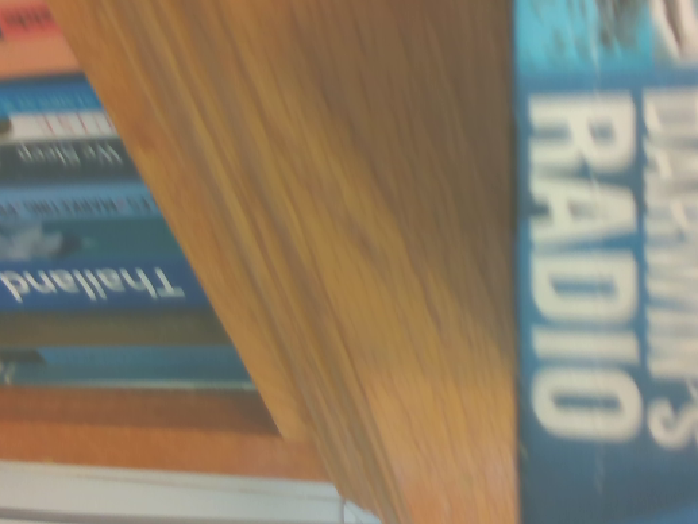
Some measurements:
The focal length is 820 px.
Could you estimate how far pixel [381, 382] is from the camera?
A. 0.137 m
B. 0.247 m
-> B.
Could you estimate how far pixel [340, 286] is from the camera?
A. 0.108 m
B. 0.434 m
C. 0.216 m
D. 0.054 m
-> C.
Could you estimate how far pixel [123, 193] is from the camera?
A. 0.092 m
B. 0.328 m
C. 0.049 m
D. 0.174 m
-> B.
Could you estimate how far pixel [558, 7] is from the camera?
A. 0.215 m
B. 0.116 m
-> B.
Could you estimate how far pixel [454, 215] is from the camera?
A. 0.100 m
B. 0.185 m
C. 0.054 m
D. 0.029 m
-> B.
Could you estimate how far pixel [169, 392] is from the camera?
A. 0.174 m
B. 0.698 m
C. 0.349 m
-> C.
How far off is pixel [412, 197] from whoever took this picture?
A. 0.091 m
B. 0.183 m
C. 0.748 m
D. 0.370 m
-> B.
Say how far pixel [169, 392] is from pixel [123, 193].
A. 0.164 m
B. 0.087 m
-> B.
